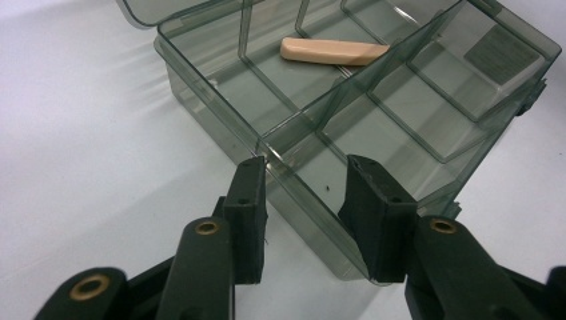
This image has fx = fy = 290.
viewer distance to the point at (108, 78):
160 mm
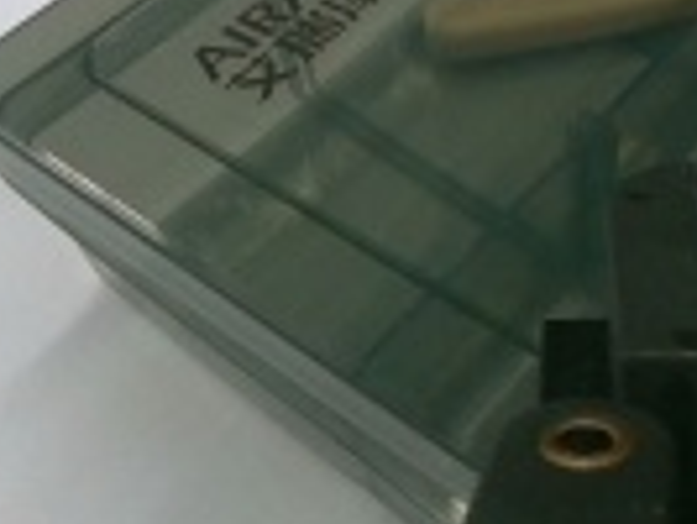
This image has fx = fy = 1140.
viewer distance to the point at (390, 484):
156 mm
